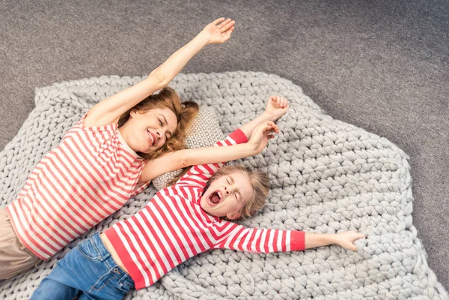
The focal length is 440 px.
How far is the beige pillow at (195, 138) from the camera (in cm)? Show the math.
Opposite edges: (212, 107), (158, 190)
True span ~ 32.0 cm
Span in pixels = sqrt((212 - 158)**2 + (190 - 107)**2) = 99 px
Distance = focal length * true span / span in pixels = 440 * 32.0 / 99 = 142.2 cm
